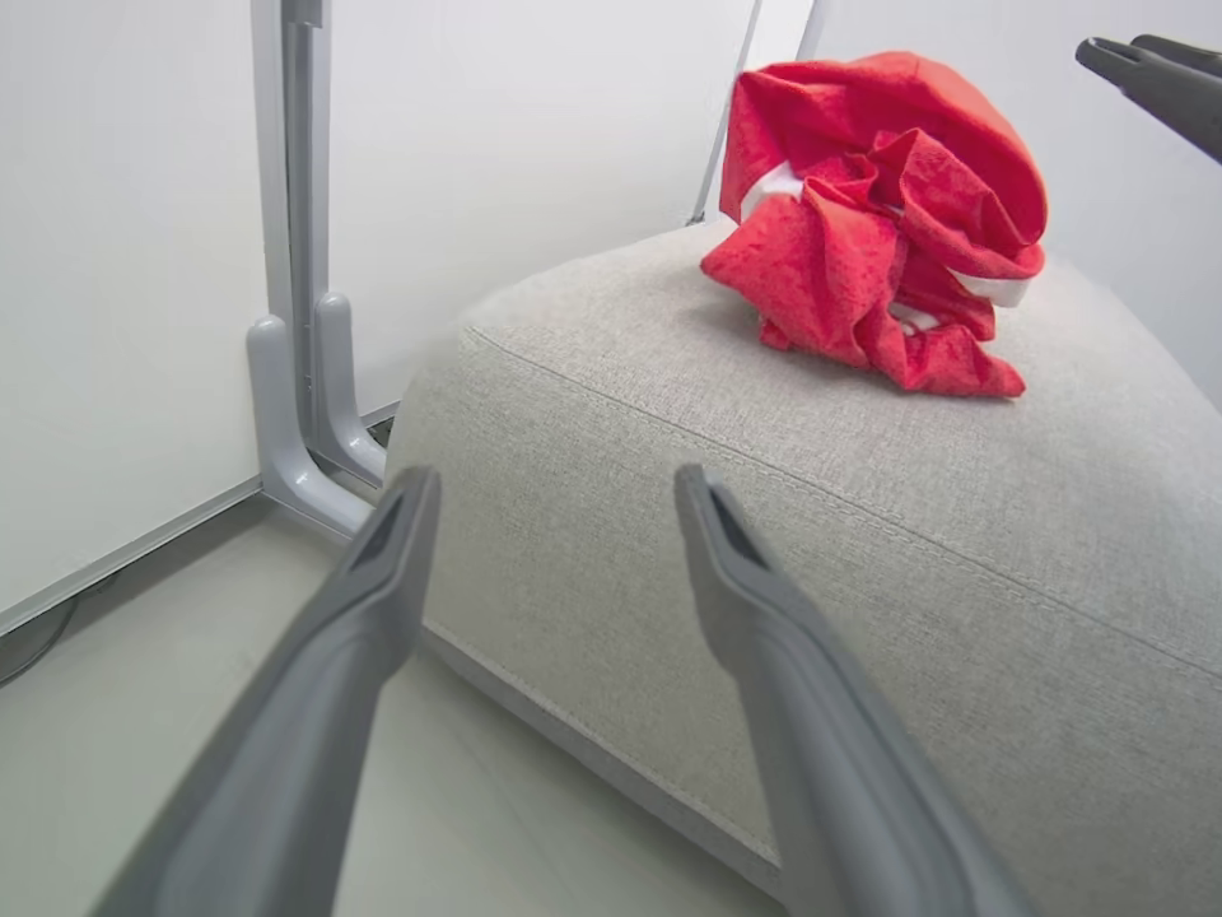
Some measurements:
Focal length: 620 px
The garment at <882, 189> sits 0.330 meters from the camera.
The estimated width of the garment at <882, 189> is 0.180 meters.
